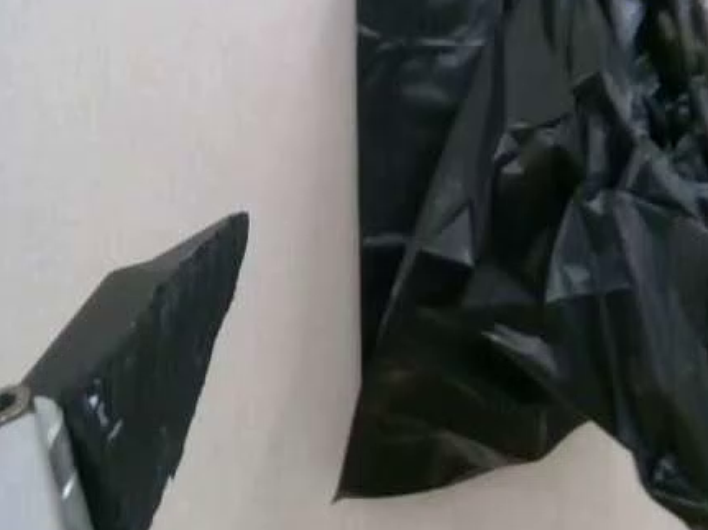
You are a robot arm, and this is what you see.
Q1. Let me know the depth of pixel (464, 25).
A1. around 15.5 inches

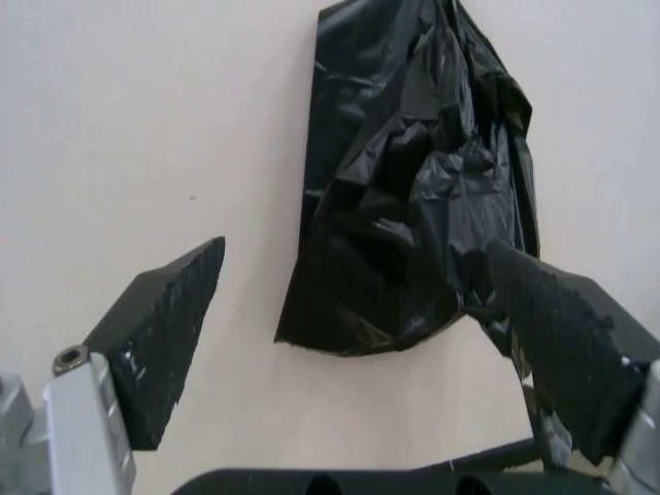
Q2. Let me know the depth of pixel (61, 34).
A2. around 13.9 inches

